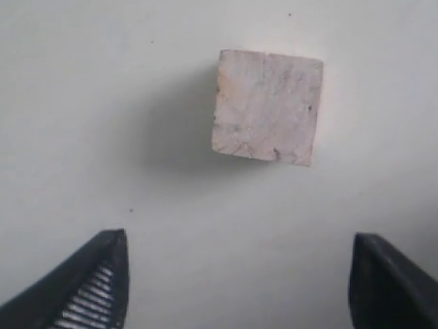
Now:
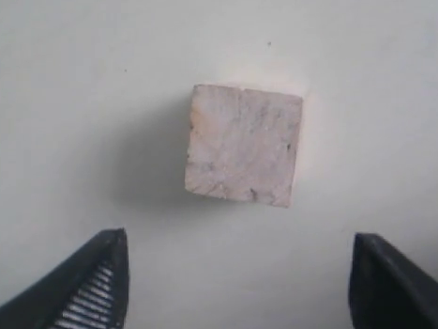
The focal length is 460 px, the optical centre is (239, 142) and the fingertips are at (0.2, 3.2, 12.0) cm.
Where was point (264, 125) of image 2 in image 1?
[287, 88]
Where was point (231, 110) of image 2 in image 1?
[255, 74]
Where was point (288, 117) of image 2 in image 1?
[309, 80]
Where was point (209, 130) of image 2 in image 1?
[234, 93]
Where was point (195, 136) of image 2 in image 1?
[221, 99]
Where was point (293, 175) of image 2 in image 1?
[313, 136]
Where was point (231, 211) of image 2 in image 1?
[255, 169]
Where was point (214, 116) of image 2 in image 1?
[239, 80]
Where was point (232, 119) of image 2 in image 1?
[256, 83]
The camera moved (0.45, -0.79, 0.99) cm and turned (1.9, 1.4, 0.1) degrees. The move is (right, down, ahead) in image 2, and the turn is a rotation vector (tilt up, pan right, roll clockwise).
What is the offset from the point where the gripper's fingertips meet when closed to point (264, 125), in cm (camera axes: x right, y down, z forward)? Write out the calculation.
In image 1: (287, 88)
Lens distortion: small
With the camera's turn undone = (287, 88) rotated by (-1.9, -1.4, -0.1) degrees = (275, 103)
Shift in y = 103 - 125 = -22 px
Pixels from centre = 103 - 142 = -39 px
Depth = (focal length · move down - pixels from centre · move ahead) / shift = (460 · (-0.79) - (-39) · 0.99) / (-22) = (-363.4 - (-38.61)) / (-22) = -324.79 / (-22) = 14.8 cm
Right of the camera = (x - centre x) · depth / focal length = (264 - 239) · 14.8 / 460 = 0.8 cm
Down from the camera = (y - centre y) · depth / focal length = (125 - 142) · 14.8 / 460 = -0.5 cm
From the fingertips = (right, down, depth) - fingertips = (0.8, -0.5, 14.8) - (0.2, 3.2, 12.0) = (0.6, -3.7, 2.8) cm
Between the fingers? no
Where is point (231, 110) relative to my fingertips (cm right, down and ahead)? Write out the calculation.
In image 1: (255, 74)
Lens distortion: small
With the camera's turn undone = (255, 74) rotated by (-1.9, -1.4, -0.1) degrees = (244, 90)
Shift in y = 90 - 110 = -20 px
Pixels from centre = 90 - 142 = -52 px
Depth = (focal length · move down - pixels from centre · move ahead) / shift = (460 · (-0.79) - (-52) · 0.99) / (-20) = (-363.4 - (-51.48)) / (-20) = -311.92 / (-20) = 15.6 cm
Right of the camera = (x - centre x) · depth / focal length = (231 - 239) · 15.6 / 460 = -0.3 cm
Down from the camera = (y - centre y) · depth / focal length = (110 - 142) · 15.6 / 460 = -1.1 cm
From the fingertips = (right, down, depth) - fingertips = (-0.3, -1.1, 15.6) - (0.2, 3.2, 12.0) = (-0.5, -4.3, 3.6) cm
Between the fingers? no
